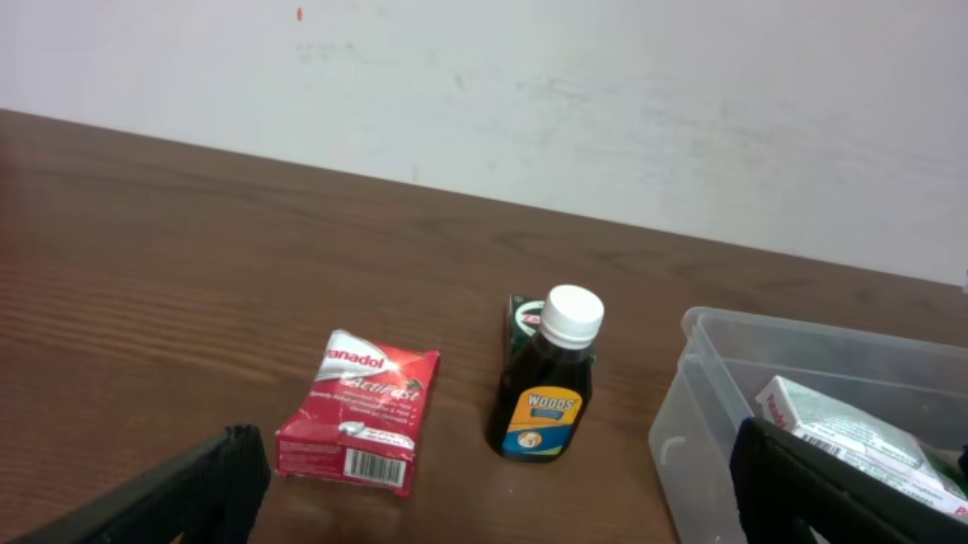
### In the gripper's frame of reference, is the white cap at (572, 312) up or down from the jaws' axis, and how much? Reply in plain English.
The gripper's vertical error to the white cap at (572, 312), expressed in its own frame, is 53 mm down.

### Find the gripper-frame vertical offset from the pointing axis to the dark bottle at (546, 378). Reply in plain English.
The up/down offset of the dark bottle at (546, 378) from the tool axis, in the gripper's own frame, is 91 mm down.

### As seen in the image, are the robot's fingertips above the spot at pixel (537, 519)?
Yes.

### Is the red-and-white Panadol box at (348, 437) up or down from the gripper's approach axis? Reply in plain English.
In the gripper's frame, pointing straight at the red-and-white Panadol box at (348, 437) requires the gripper to move down.

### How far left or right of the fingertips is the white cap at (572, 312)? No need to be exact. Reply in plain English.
For the white cap at (572, 312): 43 mm to the right.

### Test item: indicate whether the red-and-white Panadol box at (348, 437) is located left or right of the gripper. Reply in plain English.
Left for the red-and-white Panadol box at (348, 437).

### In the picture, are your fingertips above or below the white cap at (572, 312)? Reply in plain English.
In the picture, the fingertips are below the white cap at (572, 312).

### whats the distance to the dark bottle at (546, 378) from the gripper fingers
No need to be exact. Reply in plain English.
It measures 168 mm.

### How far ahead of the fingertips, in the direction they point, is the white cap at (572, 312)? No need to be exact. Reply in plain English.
141 mm forward.

